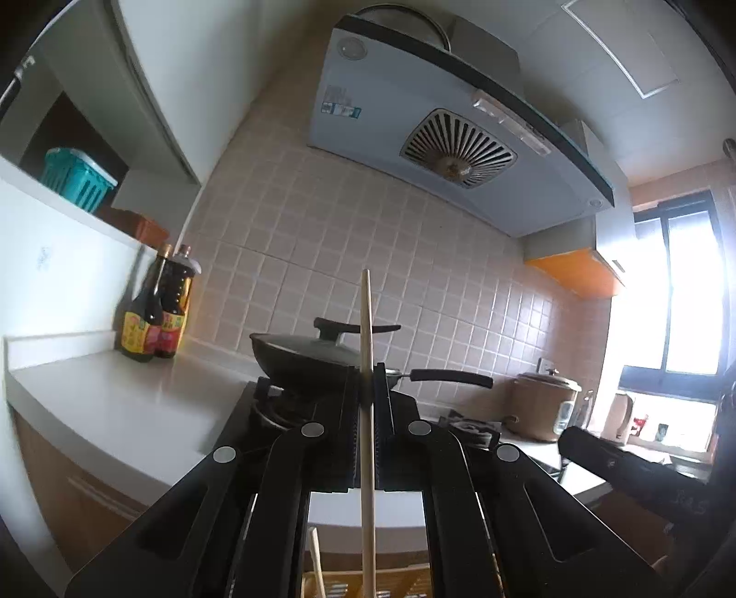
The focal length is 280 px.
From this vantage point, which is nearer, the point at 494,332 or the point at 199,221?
the point at 199,221

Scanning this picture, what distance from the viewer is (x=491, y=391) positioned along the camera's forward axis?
3.322ft

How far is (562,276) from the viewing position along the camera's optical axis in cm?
107.7

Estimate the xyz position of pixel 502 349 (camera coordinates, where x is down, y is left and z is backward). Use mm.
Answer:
(178, -540, -1033)

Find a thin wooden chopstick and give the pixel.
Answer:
(366, 318)

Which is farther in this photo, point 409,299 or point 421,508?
point 409,299

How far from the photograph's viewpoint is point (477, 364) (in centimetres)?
99.5

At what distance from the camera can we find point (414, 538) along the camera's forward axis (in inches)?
10.27

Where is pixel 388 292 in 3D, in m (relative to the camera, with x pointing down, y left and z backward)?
(-0.039, -0.067, -0.909)

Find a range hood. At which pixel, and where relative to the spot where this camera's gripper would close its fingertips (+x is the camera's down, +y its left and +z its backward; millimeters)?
(437,138), offset (-514, -202, -567)

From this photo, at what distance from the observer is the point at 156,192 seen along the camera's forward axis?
0.67 metres

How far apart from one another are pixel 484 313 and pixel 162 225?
1.17 metres

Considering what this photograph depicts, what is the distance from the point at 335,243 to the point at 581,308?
1323mm

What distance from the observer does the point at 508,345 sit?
104.3 centimetres

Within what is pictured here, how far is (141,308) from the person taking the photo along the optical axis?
0.48 metres

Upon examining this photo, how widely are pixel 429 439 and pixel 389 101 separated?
2.546 feet

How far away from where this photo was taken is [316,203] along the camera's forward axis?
853mm

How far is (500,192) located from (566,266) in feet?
1.48

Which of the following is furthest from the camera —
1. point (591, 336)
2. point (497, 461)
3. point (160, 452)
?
point (591, 336)
